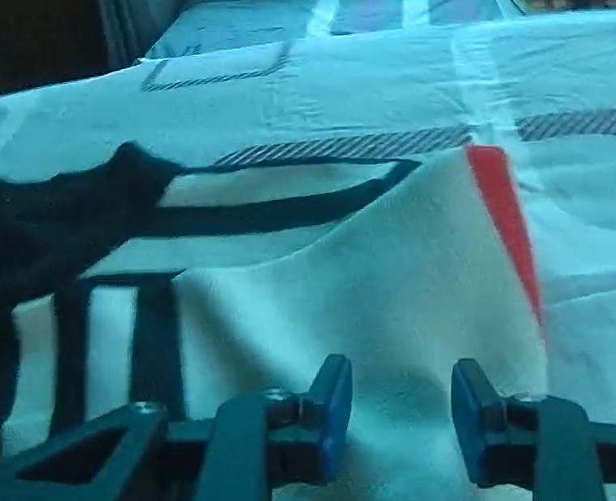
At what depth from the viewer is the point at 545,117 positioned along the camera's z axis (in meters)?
0.287

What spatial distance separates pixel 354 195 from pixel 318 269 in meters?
0.046

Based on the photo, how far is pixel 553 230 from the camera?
8.94 inches

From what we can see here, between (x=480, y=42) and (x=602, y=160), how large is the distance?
0.494 ft

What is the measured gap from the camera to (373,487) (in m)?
0.139

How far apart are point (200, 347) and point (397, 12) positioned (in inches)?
45.48

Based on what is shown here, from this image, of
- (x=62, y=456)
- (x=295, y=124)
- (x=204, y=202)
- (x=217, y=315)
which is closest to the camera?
(x=62, y=456)

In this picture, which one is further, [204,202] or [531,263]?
[204,202]

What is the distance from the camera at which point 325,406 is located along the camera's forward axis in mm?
106

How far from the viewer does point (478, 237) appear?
20.5 cm

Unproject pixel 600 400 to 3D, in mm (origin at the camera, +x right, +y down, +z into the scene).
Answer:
(89, 48, 167)

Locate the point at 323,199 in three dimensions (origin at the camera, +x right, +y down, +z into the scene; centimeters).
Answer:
(0.6, -2.2, 25.7)

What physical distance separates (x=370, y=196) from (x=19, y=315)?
15.8 cm

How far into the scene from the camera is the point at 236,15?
136.3cm

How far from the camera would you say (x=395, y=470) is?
0.141 metres

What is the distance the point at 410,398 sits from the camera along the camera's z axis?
0.548 feet

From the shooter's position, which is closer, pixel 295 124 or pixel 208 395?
pixel 208 395

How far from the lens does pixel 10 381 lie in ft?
0.706

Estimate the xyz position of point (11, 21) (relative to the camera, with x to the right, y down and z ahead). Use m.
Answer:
(-1.082, -0.784, 1.852)

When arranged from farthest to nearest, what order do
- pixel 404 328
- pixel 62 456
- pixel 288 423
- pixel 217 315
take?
pixel 217 315 > pixel 404 328 > pixel 288 423 > pixel 62 456

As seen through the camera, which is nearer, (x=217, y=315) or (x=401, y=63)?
(x=217, y=315)

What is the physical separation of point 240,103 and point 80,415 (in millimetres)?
223

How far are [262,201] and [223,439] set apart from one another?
192 millimetres
